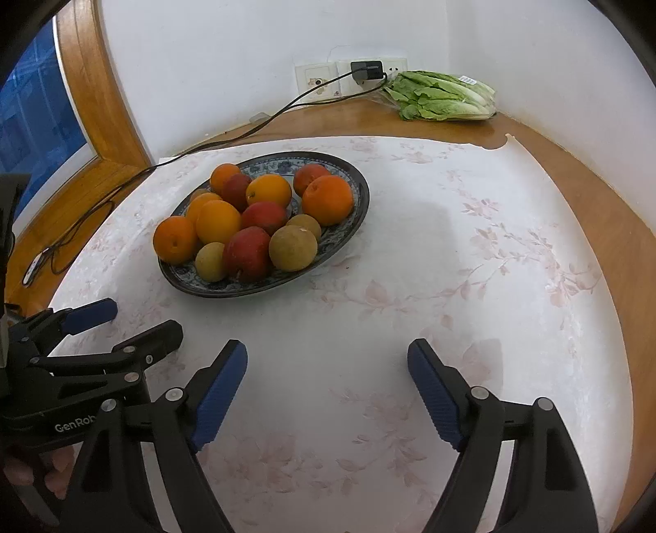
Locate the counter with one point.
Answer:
(607, 197)

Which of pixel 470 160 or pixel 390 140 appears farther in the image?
pixel 390 140

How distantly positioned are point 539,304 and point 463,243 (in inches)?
2.75

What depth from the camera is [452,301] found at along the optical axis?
0.135 meters

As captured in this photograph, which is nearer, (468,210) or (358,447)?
(358,447)

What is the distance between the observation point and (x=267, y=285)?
13.5cm

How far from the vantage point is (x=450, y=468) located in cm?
8.1

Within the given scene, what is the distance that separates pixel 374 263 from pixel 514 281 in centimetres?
9.8

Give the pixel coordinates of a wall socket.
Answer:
[353, 76]

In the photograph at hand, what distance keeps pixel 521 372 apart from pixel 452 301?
61 millimetres

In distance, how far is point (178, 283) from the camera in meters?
0.144

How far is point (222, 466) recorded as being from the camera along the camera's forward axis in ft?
0.302

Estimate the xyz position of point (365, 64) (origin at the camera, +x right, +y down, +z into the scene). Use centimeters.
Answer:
(7.0, -40.3, 35.5)

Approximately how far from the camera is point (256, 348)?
134 mm

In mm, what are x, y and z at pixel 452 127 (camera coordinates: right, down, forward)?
(196, -234, 316)

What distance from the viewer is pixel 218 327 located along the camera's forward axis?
144mm

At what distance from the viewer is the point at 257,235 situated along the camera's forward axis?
0.453 ft

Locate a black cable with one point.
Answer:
[123, 185]

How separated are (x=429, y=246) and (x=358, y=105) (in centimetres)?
39.8

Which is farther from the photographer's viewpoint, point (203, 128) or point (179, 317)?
point (203, 128)
